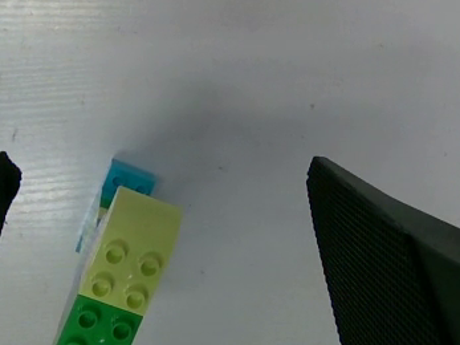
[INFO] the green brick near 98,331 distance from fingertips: 11.9 cm
